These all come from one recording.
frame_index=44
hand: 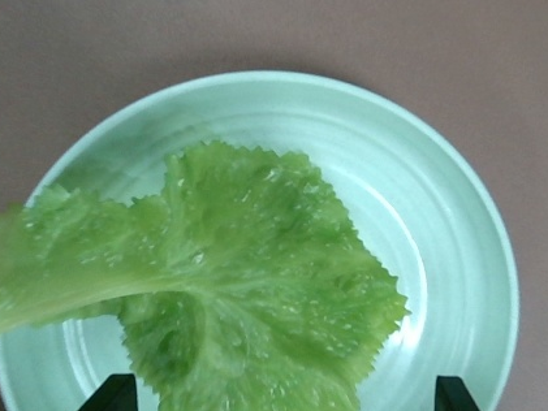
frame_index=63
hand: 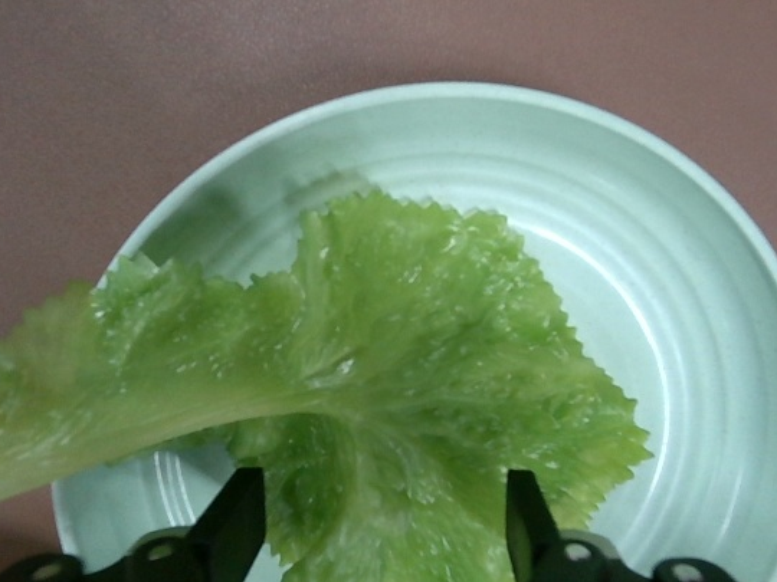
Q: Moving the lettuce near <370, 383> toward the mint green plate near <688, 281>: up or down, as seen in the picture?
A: up
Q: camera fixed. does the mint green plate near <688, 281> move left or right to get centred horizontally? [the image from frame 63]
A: left
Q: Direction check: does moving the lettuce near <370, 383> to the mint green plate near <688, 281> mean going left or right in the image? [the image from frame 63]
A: right
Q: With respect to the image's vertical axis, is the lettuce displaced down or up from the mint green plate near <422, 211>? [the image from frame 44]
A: down
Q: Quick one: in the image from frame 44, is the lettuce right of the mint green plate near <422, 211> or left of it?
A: left
